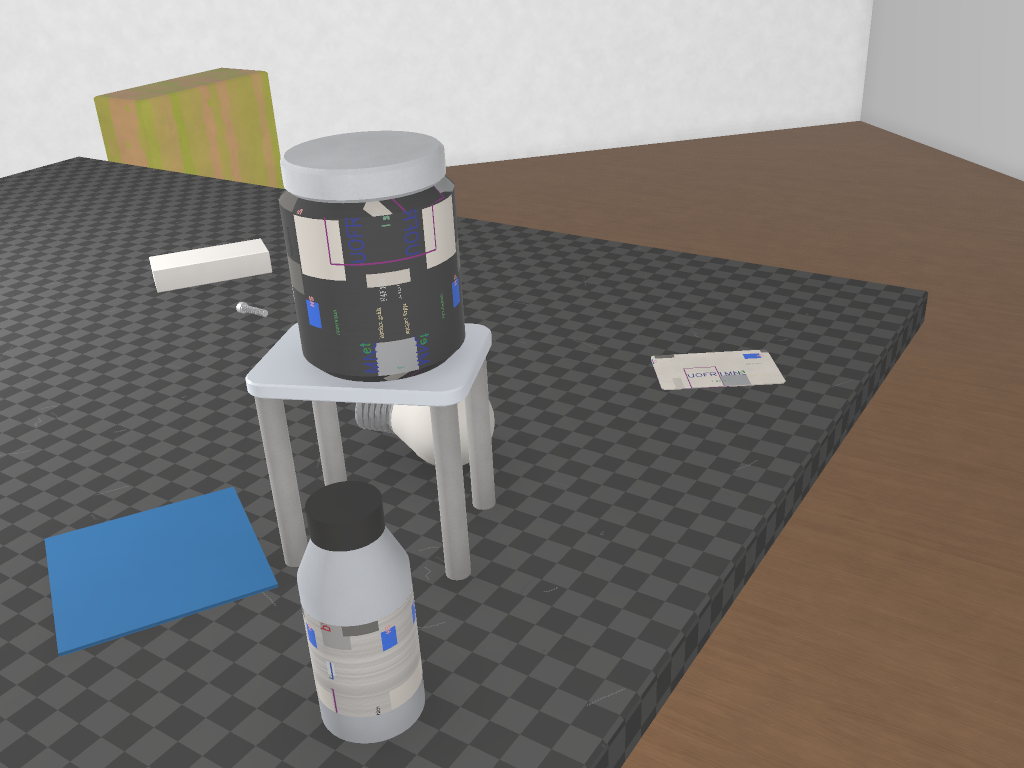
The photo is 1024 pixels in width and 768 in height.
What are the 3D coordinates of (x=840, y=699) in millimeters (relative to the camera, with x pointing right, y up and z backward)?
(454, -436, -1384)

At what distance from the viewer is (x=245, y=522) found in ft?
1.862

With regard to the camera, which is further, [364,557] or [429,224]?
[429,224]

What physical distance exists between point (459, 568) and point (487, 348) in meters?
0.114

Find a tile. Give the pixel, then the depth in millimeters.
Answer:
(153, 569), 532 millimeters

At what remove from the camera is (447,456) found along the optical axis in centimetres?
48.2

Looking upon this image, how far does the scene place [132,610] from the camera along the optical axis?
0.503 meters

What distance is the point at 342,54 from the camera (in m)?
3.743

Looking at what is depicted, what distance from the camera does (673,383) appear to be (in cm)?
69.7

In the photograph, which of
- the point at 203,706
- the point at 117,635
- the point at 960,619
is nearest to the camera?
the point at 203,706

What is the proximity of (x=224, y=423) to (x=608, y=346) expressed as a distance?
0.934ft

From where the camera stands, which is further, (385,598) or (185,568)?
(185,568)

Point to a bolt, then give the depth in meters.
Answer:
(250, 309), 0.842 meters

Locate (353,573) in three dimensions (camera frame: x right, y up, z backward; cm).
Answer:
(-6.1, -7.3, -38.7)

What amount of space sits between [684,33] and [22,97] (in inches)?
98.55

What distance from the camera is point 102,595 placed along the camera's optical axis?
0.515 m

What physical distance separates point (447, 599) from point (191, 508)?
0.178m

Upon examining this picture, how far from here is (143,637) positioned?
487mm

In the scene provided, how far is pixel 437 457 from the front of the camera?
1.588 ft
